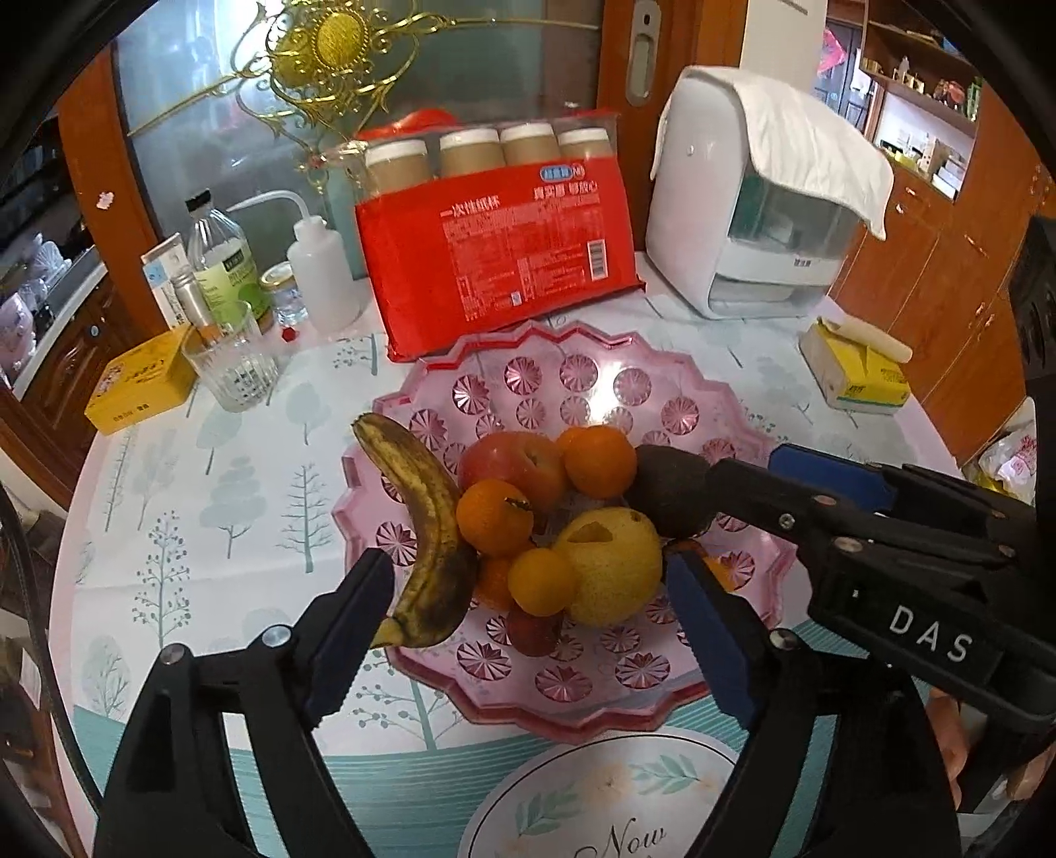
**Question:** Teleop here, how wide is the small orange located at x=493, y=513 so I can set the jaws (mm)? Reply in plain English.
**Answer:** From the image, the width of the small orange located at x=493, y=513 is estimated at 40 mm.

**Question:** Is the small orange located at x=493, y=513 or is the red package located at x=496, y=248 the farther one from the camera? Reply in plain English.
**Answer:** Out of the small orange located at x=493, y=513 and the red package located at x=496, y=248, the one further from the camera is the red package.

**Question:** Could you estimate how far the white appliance located at x=738, y=242 is from the camera (mm)? Reply in plain English.
**Answer:** From where the picture was taken, the white appliance located at x=738, y=242 is about 329 mm away.

